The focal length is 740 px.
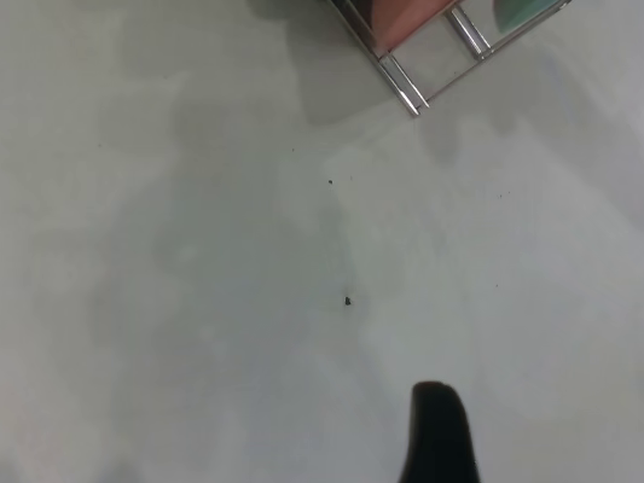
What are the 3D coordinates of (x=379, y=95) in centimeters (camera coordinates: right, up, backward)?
(3.5, 8.7, -44.5)

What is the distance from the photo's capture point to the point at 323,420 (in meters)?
0.354

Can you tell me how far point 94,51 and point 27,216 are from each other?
0.089 m

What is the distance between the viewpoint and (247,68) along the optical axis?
1.289 feet

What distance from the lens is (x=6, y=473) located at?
0.270m

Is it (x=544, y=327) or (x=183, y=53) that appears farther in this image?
(x=544, y=327)

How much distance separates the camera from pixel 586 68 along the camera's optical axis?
23.28 inches

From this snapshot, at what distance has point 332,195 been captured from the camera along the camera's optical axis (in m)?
0.401

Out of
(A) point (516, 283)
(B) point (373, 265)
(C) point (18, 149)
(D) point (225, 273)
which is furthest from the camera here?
(A) point (516, 283)

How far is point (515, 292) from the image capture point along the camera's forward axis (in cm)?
46.3

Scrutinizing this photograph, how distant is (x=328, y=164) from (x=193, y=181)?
0.274ft

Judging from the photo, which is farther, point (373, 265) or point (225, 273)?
point (373, 265)

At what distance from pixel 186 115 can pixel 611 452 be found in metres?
0.337

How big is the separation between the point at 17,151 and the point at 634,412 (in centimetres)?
41.4

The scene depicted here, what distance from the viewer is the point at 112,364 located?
11.98 inches

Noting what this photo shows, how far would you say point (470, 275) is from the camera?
1.456ft

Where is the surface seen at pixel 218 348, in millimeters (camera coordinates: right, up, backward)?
(-47, -48, -334)

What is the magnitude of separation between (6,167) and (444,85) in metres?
0.282

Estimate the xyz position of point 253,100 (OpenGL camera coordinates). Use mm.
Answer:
(-36, 73, -388)

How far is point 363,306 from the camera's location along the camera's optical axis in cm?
38.9

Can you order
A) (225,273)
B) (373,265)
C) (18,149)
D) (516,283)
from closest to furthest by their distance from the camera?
(18,149)
(225,273)
(373,265)
(516,283)

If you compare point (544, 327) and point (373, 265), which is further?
point (544, 327)

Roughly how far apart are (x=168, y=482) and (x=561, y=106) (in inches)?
15.77
